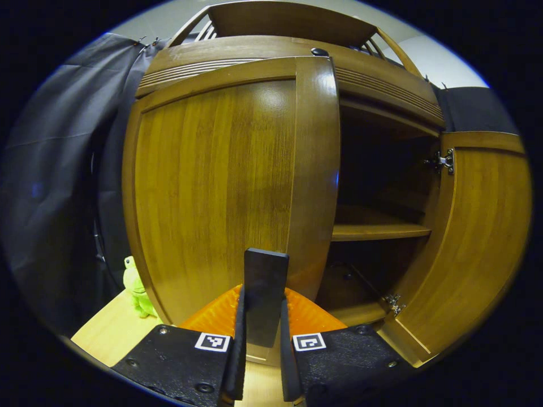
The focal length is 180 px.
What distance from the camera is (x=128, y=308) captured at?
0.34 metres

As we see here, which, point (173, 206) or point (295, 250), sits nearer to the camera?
point (295, 250)

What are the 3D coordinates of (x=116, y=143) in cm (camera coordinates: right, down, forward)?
(-56.6, -25.6, 45.0)

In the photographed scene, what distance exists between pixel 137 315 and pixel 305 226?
1.935 feet

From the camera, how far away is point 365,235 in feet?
0.79

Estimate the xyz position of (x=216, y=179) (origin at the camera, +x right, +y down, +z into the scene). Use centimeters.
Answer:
(-4.8, -2.4, 15.3)

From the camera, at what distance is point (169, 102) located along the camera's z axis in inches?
5.93

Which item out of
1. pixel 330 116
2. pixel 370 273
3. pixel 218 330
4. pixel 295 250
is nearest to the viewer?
pixel 218 330

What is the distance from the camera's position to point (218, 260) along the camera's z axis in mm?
169

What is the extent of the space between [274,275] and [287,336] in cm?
4.6

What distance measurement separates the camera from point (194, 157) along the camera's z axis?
0.15 m

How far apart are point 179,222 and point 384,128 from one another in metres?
0.38

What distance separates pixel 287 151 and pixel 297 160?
14mm

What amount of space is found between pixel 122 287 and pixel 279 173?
2.903ft

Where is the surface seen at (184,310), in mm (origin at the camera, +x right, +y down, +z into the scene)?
(-133, 191, 212)

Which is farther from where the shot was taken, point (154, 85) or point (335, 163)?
point (154, 85)

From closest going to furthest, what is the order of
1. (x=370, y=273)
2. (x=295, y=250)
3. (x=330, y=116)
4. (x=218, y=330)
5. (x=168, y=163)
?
(x=218, y=330)
(x=330, y=116)
(x=295, y=250)
(x=168, y=163)
(x=370, y=273)

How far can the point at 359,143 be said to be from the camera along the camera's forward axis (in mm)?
451

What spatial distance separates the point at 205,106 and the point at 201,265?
189 mm

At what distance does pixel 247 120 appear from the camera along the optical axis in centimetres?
13.5

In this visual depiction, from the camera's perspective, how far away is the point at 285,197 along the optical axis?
140mm

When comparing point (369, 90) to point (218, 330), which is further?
point (369, 90)

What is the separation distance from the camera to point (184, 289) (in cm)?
19.7
